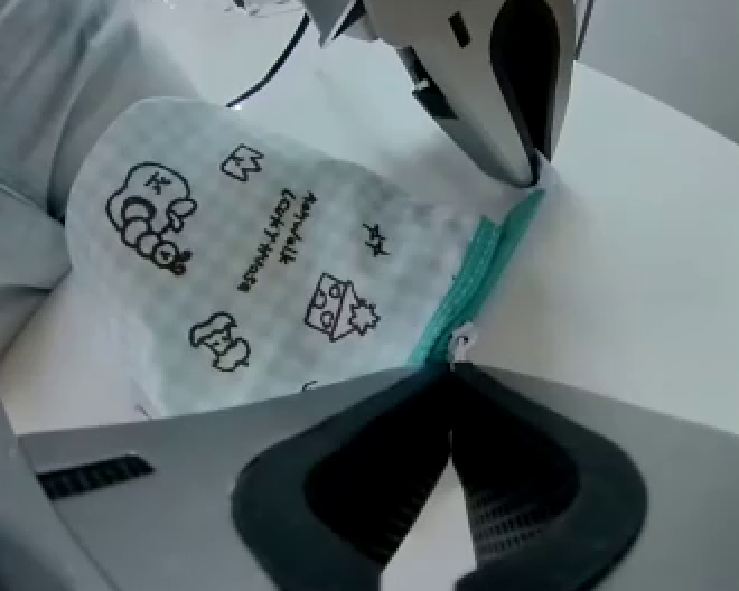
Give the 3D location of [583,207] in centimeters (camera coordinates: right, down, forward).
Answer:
(11.3, -4.3, 15.2)

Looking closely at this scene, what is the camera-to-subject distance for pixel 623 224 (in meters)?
0.142

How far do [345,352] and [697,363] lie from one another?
15.8cm

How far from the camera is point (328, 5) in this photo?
0.267 ft

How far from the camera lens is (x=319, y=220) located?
13.7 cm

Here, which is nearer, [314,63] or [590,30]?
[314,63]

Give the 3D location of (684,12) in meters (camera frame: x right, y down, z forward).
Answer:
(0.474, -0.417, 0.249)

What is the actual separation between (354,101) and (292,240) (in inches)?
5.36

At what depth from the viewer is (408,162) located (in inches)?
7.21

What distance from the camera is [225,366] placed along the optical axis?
14.0 cm

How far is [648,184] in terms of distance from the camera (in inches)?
5.69

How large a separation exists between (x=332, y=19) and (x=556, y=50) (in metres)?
0.102

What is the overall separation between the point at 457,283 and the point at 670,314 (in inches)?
4.13

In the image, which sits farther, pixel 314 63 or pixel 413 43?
pixel 314 63

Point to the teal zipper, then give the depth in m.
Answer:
(491,267), 0.143 m

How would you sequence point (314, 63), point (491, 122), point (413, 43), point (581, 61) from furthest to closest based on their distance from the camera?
point (581, 61) > point (314, 63) > point (491, 122) > point (413, 43)

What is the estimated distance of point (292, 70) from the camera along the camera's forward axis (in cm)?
24.5

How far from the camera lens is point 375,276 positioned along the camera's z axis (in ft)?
0.452
